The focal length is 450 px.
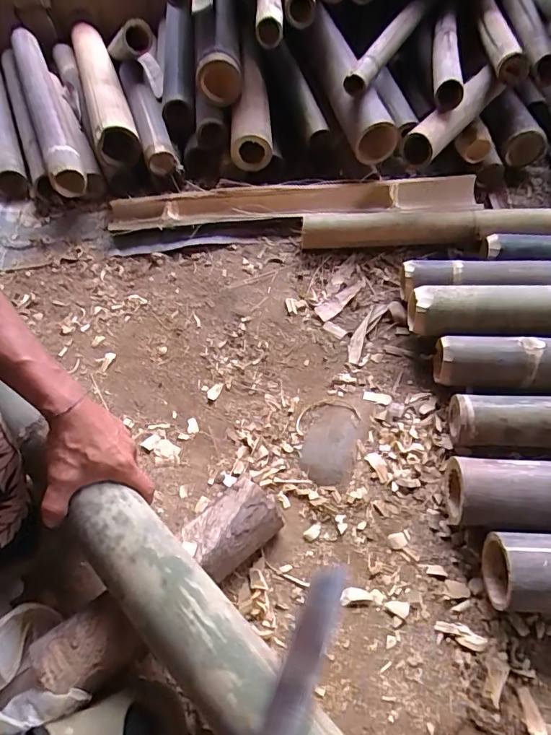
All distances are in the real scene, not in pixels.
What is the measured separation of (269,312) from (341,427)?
9.01 inches

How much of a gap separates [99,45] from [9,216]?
497 mm

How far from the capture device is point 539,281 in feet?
2.08

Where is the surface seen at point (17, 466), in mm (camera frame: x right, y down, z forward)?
(-264, 101, 465)

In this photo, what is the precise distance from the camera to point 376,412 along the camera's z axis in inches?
24.03

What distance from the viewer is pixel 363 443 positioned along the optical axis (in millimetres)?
585

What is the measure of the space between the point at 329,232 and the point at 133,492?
0.52 metres

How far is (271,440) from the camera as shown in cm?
60.8

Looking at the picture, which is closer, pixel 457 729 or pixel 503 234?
pixel 457 729

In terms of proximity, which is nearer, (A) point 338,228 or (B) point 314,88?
(A) point 338,228

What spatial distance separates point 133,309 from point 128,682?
52.4 centimetres

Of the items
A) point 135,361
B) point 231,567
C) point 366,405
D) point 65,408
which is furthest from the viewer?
point 135,361

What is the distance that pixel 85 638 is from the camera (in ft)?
1.44

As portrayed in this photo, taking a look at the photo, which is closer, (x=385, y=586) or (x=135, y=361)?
(x=385, y=586)

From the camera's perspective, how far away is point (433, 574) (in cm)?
51.0

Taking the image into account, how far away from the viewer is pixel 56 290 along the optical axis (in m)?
0.79

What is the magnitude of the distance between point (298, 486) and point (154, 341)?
0.33 metres

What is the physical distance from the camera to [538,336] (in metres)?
0.60

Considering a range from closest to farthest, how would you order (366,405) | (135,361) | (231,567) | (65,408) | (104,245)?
(65,408) → (231,567) → (366,405) → (135,361) → (104,245)

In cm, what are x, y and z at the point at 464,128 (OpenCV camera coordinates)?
(31.4, -39.7, 75.6)

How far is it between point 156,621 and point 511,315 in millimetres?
538

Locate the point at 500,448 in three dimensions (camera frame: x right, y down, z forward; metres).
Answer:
(0.281, 0.101, 0.569)

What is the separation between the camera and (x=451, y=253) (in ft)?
2.51
